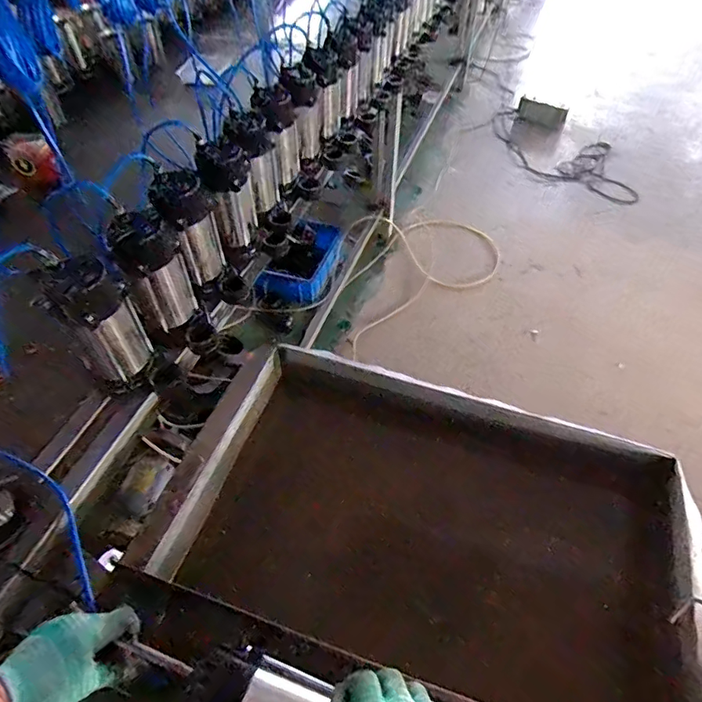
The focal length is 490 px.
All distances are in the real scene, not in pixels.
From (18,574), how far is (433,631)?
69.1 centimetres

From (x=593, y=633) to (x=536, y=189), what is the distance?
2.259m

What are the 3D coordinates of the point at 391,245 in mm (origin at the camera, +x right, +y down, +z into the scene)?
(191, -499, 2301)

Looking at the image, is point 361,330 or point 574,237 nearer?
point 361,330

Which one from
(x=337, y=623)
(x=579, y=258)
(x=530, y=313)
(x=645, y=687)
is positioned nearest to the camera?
(x=645, y=687)

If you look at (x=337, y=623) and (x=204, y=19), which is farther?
(x=204, y=19)

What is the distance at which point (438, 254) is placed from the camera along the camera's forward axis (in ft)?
7.338

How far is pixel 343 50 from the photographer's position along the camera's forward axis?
1.299m

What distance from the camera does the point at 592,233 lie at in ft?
7.626

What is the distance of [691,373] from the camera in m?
1.813

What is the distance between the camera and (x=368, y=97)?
1521 millimetres

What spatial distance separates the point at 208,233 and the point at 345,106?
700 millimetres

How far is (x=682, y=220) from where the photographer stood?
2.404 metres

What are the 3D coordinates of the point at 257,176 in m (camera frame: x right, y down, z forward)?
(-0.201, -0.374, 1.042)

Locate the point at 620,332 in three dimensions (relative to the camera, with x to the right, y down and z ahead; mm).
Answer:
(1078, -74, 1948)

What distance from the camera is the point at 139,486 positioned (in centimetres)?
133.1

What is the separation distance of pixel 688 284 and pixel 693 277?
0.192 feet

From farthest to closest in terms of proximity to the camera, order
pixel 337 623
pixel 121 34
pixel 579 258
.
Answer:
pixel 579 258, pixel 121 34, pixel 337 623

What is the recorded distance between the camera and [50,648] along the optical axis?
503mm

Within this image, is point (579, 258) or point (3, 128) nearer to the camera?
point (3, 128)

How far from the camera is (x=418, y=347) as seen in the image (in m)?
1.906

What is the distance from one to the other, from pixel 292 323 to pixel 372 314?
33.1cm

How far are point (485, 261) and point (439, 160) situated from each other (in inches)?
31.33
